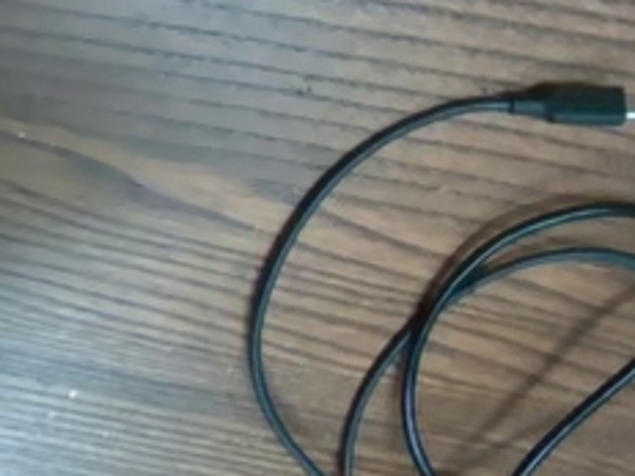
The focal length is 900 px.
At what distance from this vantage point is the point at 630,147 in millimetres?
321

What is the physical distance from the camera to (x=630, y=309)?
344 mm

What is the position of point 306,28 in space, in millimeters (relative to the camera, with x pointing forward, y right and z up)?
(273, -5, 61)

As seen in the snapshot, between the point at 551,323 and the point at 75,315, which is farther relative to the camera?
the point at 551,323

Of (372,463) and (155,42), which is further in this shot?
(372,463)

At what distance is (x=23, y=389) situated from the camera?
0.282 meters

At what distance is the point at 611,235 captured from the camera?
1.086 feet

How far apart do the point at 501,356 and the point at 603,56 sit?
4.17 inches

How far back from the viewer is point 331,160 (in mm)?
289

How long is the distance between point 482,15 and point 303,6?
0.185 ft

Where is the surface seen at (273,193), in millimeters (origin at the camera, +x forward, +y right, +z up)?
(287, -15, 13)

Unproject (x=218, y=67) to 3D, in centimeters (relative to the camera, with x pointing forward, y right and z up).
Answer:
(26.9, -3.0, 5.0)

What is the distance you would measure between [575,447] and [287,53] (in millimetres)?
194

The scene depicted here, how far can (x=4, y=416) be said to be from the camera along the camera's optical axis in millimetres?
283

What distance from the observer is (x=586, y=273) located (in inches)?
13.12

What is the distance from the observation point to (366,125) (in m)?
0.289

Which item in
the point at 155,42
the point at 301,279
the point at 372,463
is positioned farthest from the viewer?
the point at 372,463

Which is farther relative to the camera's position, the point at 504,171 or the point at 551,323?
the point at 551,323

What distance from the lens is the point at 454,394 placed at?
334 millimetres

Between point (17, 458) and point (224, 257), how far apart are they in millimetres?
99

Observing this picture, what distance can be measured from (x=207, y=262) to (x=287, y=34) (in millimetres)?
74

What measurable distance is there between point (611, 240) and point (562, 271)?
2.0cm

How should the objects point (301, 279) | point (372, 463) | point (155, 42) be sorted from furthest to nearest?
point (372, 463) → point (301, 279) → point (155, 42)
